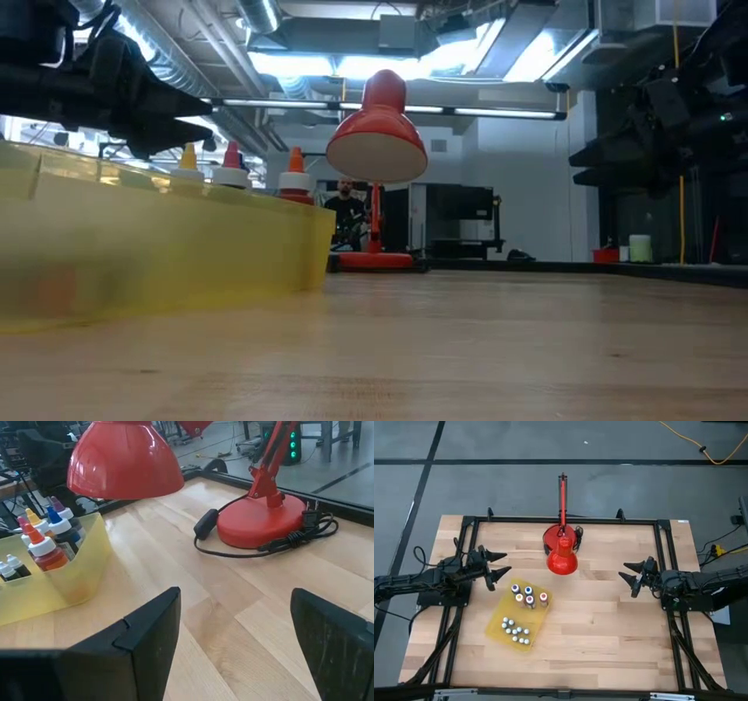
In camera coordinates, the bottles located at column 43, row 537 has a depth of 319 mm.
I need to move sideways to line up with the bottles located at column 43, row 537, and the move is 228 mm to the left.
